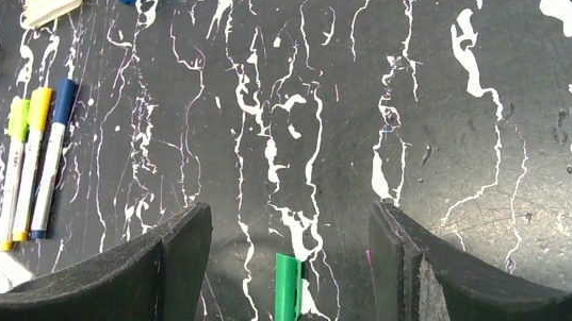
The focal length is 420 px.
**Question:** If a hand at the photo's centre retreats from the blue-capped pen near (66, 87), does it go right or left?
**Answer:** right

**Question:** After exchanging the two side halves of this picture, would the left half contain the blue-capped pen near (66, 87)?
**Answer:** no

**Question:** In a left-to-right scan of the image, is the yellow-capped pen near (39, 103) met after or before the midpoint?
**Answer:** before

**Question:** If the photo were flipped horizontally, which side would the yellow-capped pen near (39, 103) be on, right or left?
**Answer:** right

